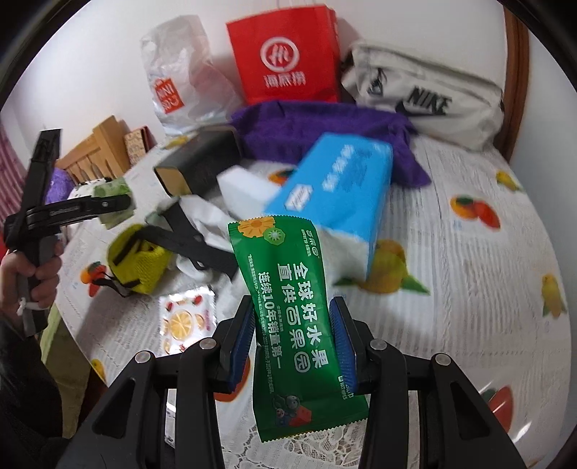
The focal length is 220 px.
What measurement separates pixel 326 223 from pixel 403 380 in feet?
0.392

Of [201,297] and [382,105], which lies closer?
[201,297]

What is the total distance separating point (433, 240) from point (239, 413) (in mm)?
241

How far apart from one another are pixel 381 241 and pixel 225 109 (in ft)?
1.618

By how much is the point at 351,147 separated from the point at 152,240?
226 mm

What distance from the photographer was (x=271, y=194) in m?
0.198

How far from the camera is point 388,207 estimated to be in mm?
238

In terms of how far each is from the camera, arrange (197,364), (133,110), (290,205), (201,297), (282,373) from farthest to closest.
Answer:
1. (133,110)
2. (201,297)
3. (290,205)
4. (282,373)
5. (197,364)

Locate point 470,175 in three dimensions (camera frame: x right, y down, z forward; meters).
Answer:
(0.292, -0.115, 0.266)

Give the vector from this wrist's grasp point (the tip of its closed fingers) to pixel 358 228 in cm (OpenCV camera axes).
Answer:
(4.5, -4.8, 2.4)

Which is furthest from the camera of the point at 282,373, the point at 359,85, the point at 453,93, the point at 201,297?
the point at 359,85

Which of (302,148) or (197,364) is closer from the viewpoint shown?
(197,364)

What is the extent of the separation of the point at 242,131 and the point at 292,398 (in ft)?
1.470

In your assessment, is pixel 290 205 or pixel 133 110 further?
pixel 133 110

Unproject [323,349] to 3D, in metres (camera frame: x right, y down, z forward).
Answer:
(0.014, 0.050, 0.097)

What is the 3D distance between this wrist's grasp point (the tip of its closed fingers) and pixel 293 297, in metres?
0.023

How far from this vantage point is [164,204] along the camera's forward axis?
8.97 inches

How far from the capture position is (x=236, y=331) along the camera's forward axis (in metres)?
0.084

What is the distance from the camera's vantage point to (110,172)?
84.3cm

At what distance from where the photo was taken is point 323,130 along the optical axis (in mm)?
378

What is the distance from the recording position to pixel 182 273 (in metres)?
0.215

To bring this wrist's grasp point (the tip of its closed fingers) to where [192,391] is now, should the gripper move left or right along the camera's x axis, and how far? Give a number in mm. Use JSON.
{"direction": "left", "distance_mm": 31}

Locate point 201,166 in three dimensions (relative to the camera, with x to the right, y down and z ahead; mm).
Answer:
(-126, -108, 272)

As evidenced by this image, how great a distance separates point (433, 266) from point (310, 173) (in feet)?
0.486

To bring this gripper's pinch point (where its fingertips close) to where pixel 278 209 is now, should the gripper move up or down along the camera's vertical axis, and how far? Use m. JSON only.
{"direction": "up", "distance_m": 0.065}

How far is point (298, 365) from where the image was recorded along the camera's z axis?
0.092 metres

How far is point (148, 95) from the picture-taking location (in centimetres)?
57.6
